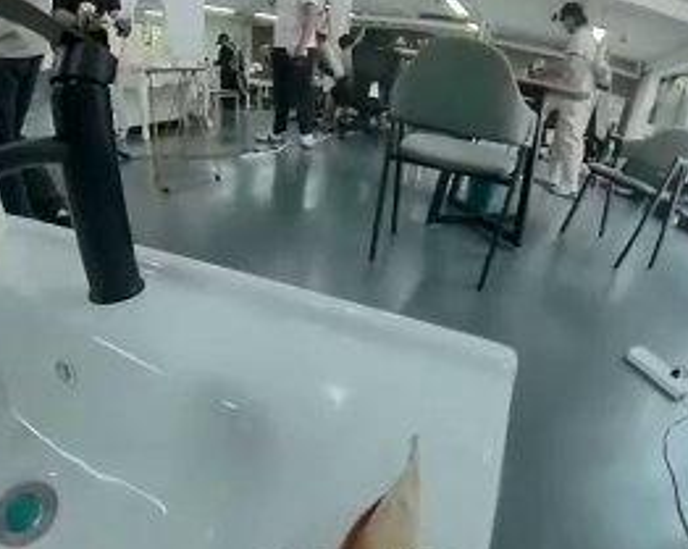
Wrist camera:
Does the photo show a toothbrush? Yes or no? No
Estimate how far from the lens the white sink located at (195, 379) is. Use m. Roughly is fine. 0.2 meters
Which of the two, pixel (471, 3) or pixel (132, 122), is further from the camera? Pixel (471, 3)
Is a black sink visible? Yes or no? No
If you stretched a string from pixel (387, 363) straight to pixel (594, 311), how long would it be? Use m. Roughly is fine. 1.5 meters
